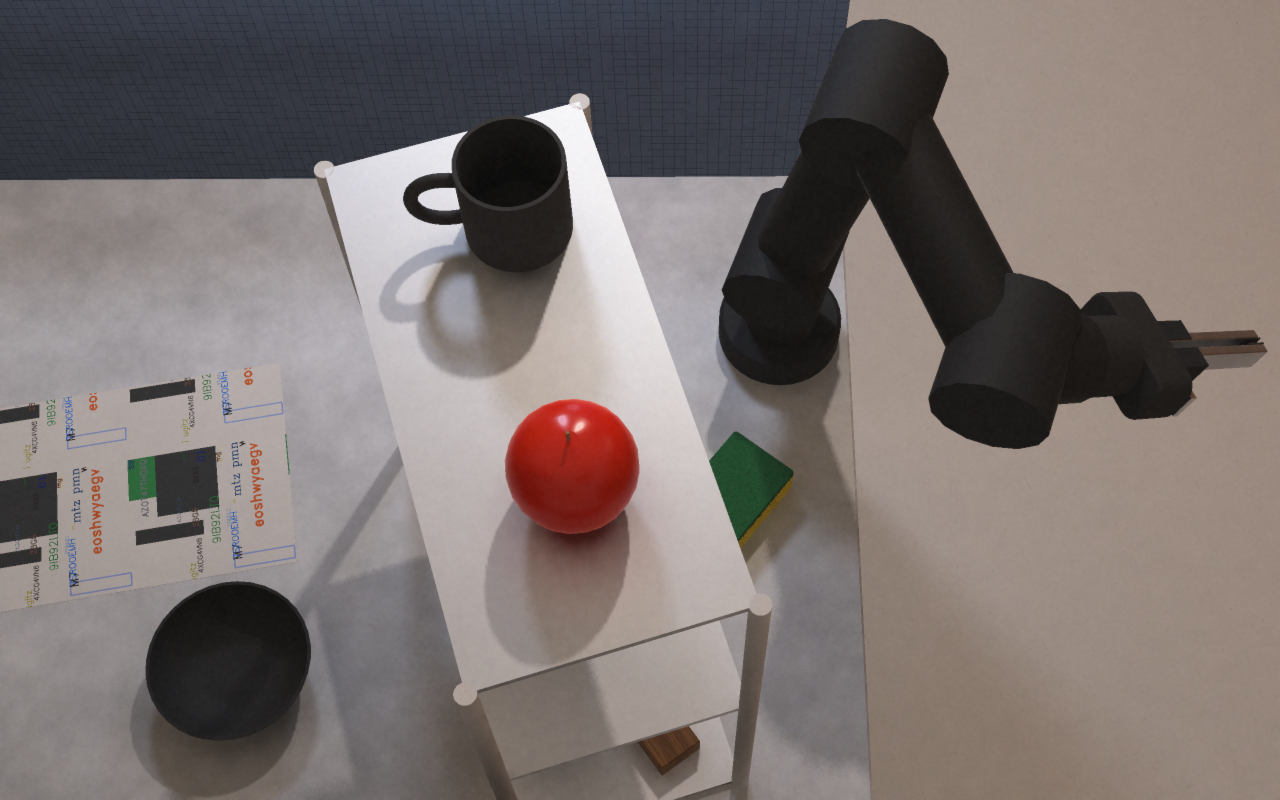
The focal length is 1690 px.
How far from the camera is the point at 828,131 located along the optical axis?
1251 millimetres

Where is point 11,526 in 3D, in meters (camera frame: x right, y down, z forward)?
(-0.585, 0.118, 1.573)

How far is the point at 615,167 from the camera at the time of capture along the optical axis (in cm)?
200.3

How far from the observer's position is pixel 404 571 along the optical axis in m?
1.54

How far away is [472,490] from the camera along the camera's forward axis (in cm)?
109.3

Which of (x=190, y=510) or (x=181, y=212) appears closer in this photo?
(x=190, y=510)

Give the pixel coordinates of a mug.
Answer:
[505,178]

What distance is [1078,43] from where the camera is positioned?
294.8 cm

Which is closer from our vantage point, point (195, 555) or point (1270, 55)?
point (195, 555)

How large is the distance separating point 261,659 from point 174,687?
0.255 ft

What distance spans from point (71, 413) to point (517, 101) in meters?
0.60

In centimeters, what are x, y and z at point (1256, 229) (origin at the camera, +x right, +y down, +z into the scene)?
(101.0, -27.9, 276.9)

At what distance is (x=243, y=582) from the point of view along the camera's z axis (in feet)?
4.91

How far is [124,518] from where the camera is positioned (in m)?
1.57

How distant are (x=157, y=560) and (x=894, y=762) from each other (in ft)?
3.99

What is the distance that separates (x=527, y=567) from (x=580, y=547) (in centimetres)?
3.6

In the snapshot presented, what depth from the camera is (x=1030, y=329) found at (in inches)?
47.21

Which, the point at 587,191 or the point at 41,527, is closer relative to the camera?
the point at 587,191
